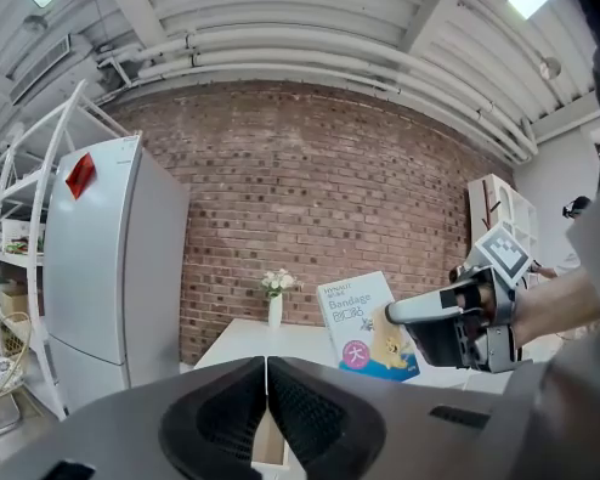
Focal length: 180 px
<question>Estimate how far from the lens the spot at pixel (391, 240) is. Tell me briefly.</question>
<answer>Somewhere near 124.0 cm.</answer>
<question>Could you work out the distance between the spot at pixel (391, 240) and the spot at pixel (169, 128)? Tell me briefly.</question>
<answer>Around 183.5 cm, point to point.</answer>
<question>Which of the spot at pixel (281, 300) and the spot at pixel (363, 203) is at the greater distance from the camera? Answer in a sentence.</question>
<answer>The spot at pixel (363, 203) is the more distant one.</answer>
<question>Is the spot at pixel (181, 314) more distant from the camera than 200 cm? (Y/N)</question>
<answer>N</answer>
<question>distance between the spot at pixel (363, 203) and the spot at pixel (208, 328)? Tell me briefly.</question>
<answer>approx 131.9 cm</answer>
